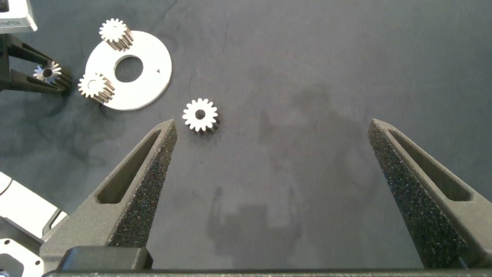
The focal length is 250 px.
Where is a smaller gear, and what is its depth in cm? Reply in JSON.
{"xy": [96, 88], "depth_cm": 36.2}
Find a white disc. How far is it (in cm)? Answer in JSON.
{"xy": [137, 92], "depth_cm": 39.0}
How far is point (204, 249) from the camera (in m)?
0.347
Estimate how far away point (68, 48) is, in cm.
41.8
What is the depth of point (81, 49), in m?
0.417
